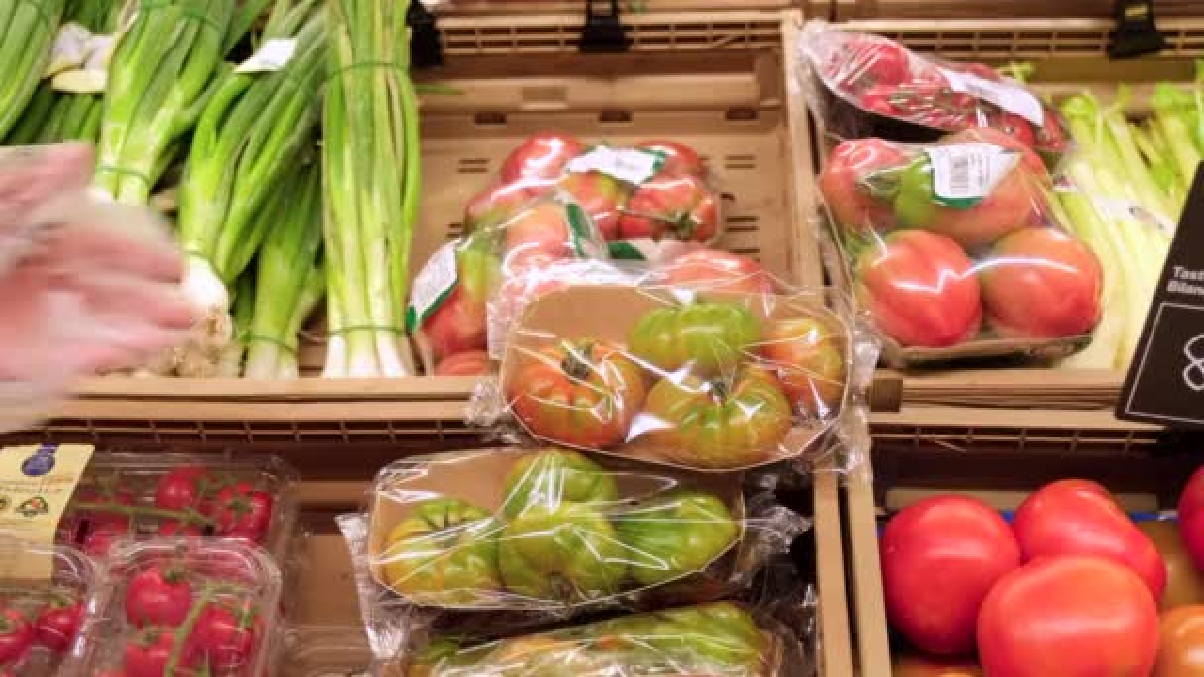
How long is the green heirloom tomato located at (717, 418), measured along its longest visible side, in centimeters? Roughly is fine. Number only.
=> 9
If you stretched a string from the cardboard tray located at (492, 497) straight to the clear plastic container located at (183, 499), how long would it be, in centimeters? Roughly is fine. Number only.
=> 21
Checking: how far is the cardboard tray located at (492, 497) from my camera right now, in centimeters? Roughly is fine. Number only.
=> 101
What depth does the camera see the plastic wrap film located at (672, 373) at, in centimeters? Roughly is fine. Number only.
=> 100
